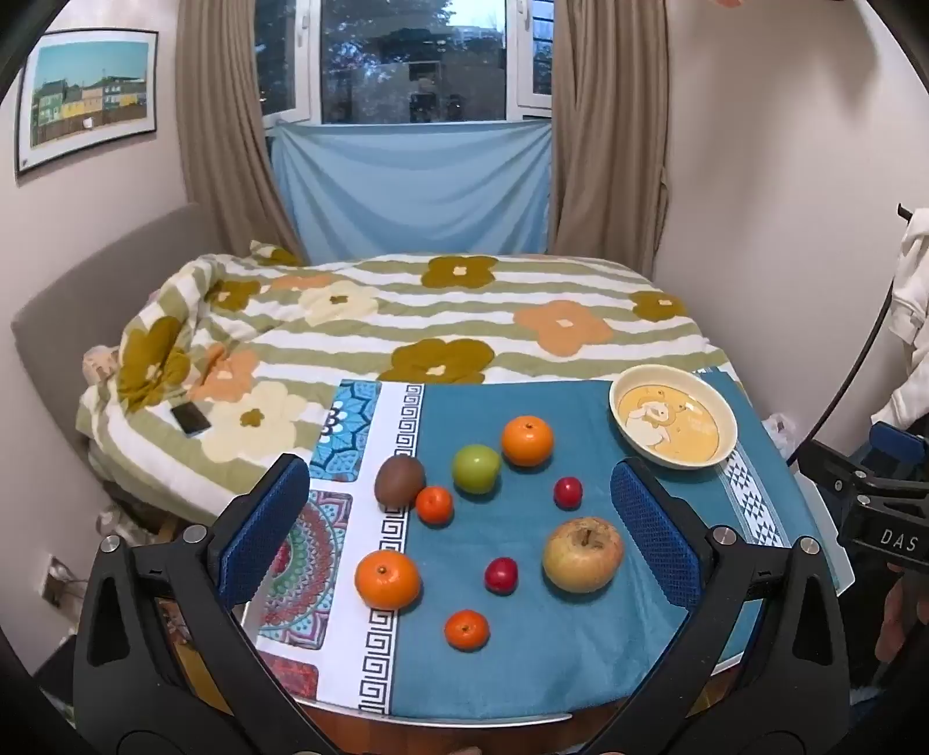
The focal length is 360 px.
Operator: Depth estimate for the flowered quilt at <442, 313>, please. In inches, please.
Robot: 41.4in
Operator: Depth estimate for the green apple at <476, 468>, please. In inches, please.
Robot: 13.6in
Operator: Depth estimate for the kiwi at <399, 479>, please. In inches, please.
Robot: 13.6in
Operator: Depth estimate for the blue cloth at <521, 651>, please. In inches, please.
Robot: 8.8in
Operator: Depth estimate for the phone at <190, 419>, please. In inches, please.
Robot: 26.3in
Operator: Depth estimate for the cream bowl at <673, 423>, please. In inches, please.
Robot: 17.0in
